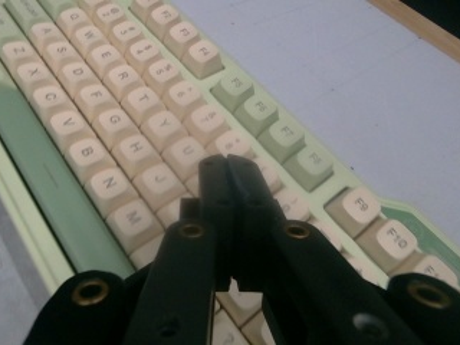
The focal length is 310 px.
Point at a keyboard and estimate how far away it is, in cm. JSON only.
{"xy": [101, 97], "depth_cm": 15.4}
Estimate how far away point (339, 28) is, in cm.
28.9
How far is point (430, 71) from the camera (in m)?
0.277
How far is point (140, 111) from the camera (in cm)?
15.4
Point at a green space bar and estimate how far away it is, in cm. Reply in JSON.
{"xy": [82, 233], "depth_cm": 12.0}
